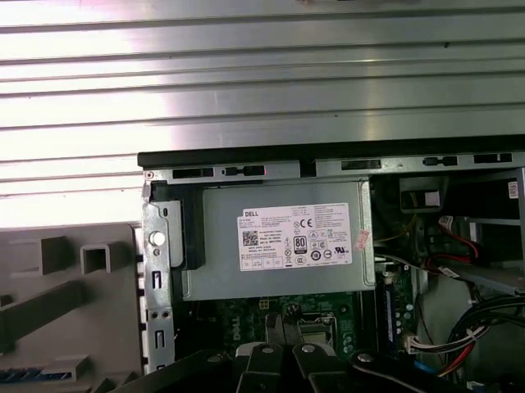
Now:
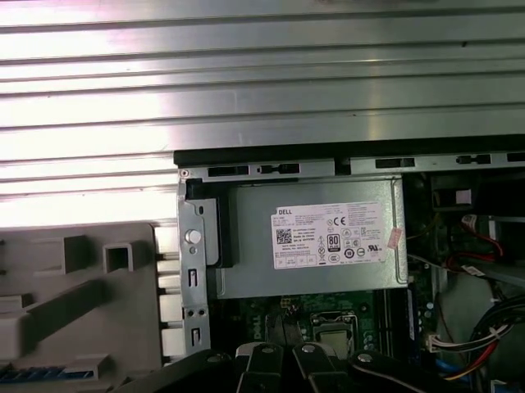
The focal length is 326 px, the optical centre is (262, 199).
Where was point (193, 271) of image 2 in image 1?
[157, 273]
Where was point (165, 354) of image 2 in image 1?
[144, 355]
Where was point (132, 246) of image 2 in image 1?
[110, 247]
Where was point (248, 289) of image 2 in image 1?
[214, 291]
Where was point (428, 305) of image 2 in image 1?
[407, 307]
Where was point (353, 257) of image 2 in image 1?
[320, 259]
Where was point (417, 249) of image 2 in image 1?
[397, 250]
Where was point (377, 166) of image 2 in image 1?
[343, 168]
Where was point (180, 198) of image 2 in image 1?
[145, 200]
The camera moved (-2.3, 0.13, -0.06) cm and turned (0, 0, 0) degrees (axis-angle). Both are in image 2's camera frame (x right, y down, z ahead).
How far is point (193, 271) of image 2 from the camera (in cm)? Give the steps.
Same point in image 1: (157, 273)
Lens distortion: small
Without the rotation = (157, 273) rotated by (0, 0, 0) degrees = (157, 273)
Shift in x = 157 - 193 = -36 px
Pixels from centre = 157 - 262 = -105 px
Depth = (focal length · move right - pixels from centre · move ahead) / shift = (326 · (-2.3) - (-105) · (-0.06)) / (-36) = (-749.8 - 6.3) / (-36) = -756.1 / (-36) = 21.0 cm
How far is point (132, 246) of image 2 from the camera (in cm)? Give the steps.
Same point in image 1: (110, 247)
Lens distortion: small
Without the rotation = (110, 247) rotated by (0, 0, 0) degrees = (110, 247)
Shift in x = 110 - 132 = -22 px
Pixels from centre = 110 - 262 = -152 px
Depth = (focal length · move right - pixels from centre · move ahead) / shift = (326 · (-2.3) - (-152) · (-0.06)) / (-22) = (-749.8 - 9.12) / (-22) = -758.92 / (-22) = 34.5 cm
